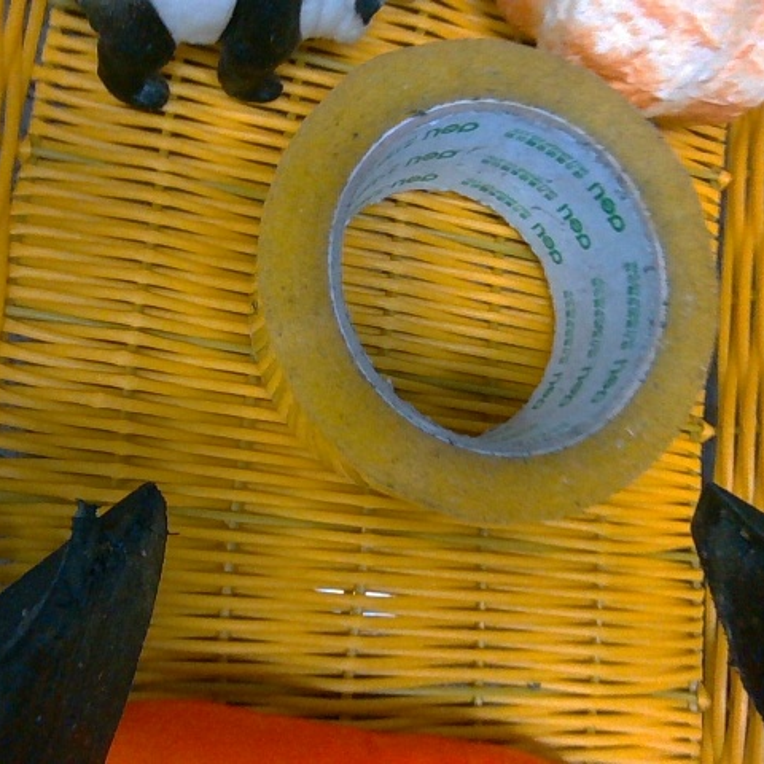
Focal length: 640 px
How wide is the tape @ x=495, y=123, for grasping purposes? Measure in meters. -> 0.108 meters
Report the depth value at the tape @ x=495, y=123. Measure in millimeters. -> 150 millimeters
